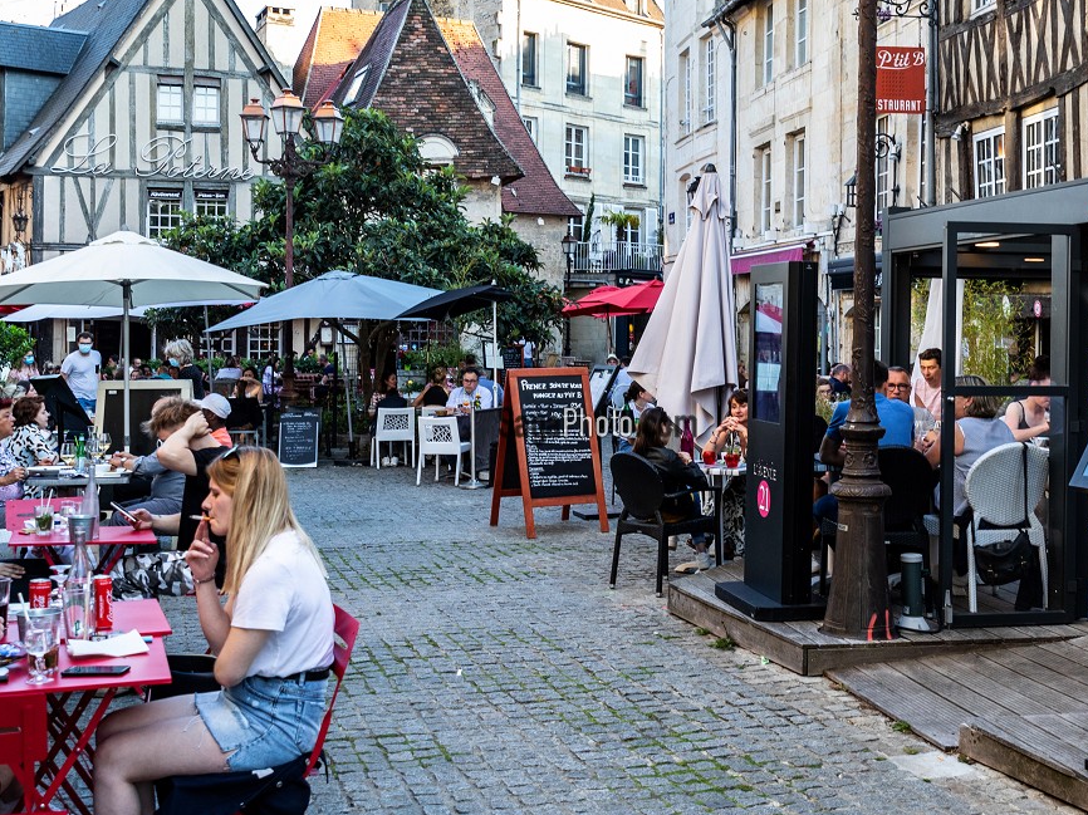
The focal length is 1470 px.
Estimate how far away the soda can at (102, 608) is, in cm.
465.2
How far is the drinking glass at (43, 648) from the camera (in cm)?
402.0
